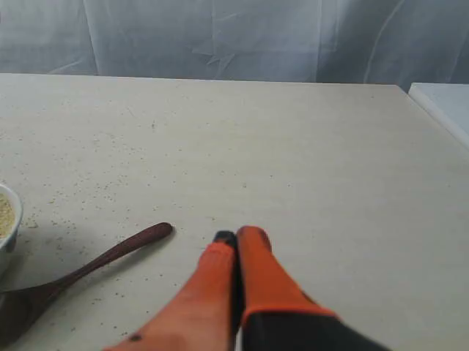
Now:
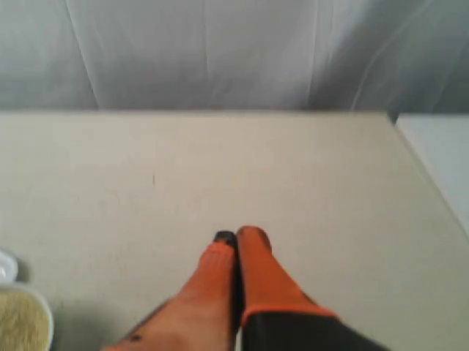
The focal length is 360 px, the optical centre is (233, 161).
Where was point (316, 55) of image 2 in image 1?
[322, 29]
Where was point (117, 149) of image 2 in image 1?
[117, 101]
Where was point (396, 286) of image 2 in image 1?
[429, 209]
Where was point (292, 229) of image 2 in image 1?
[305, 162]
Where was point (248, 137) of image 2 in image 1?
[254, 96]
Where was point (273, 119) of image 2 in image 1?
[281, 86]
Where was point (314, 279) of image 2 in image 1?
[334, 201]
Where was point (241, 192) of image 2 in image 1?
[248, 134]
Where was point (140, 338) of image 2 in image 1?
on the gripper
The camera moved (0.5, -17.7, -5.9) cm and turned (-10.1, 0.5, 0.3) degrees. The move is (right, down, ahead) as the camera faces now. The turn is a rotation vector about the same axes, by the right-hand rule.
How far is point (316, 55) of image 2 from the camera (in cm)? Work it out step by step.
Same point in image 1: (322, 29)
Lens distortion: small
Without the rotation = (322, 29) rotated by (10.1, -0.5, -0.3) degrees = (325, -49)
Parallax in y = -49 - 55 = -104 px
Pixels from centre = -49 - 161 = -210 px
Depth = (focal length * move down - pixels from centre * move ahead) / parallax = (360 * (-17.7) - (-210) * (-5.9)) / (-104) = (-6372 - 1239) / (-104) = -7611 / (-104) = 73.2 cm
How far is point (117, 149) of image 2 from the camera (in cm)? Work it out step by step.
Same point in image 1: (117, 101)
Lens distortion: small
Without the rotation = (117, 101) rotated by (10.1, -0.5, -0.3) degrees = (107, 33)
Parallax in y = 33 - 149 = -116 px
Pixels from centre = 33 - 161 = -128 px
Depth = (focal length * move down - pixels from centre * move ahead) / parallax = (360 * (-17.7) - (-128) * (-5.9)) / (-116) = (-6372 - 755.2) / (-116) = -7127.2 / (-116) = 61.4 cm
